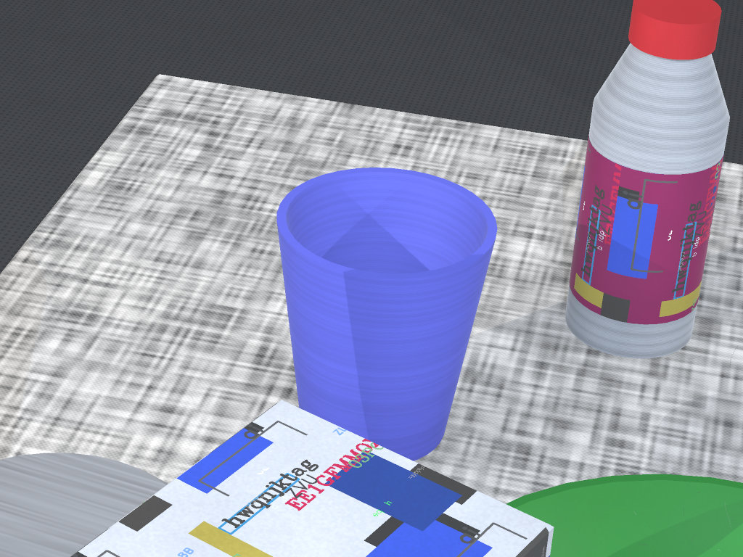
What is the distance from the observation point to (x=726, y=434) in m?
0.641

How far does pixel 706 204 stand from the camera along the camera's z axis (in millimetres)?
653

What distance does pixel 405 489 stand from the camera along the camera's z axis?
35.4cm

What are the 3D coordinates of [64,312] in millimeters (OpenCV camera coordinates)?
(-113, 12, 683)

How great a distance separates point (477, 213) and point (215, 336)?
123mm

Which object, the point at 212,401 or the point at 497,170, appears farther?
the point at 497,170

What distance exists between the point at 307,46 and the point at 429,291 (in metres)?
2.096

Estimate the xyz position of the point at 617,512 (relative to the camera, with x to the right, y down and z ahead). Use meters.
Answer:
(0.074, 0.070, 0.554)

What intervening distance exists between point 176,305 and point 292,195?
0.348 feet

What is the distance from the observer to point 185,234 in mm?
735

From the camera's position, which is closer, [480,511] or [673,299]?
[480,511]

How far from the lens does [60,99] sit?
8.043ft

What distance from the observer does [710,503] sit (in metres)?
0.556

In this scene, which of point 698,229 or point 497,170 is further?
point 497,170

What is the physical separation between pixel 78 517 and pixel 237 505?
0.255 feet

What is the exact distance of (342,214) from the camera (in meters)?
0.623

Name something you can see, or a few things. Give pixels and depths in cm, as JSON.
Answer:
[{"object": "bottle", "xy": [650, 185], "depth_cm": 64.0}]

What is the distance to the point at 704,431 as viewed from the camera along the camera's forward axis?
2.104 feet
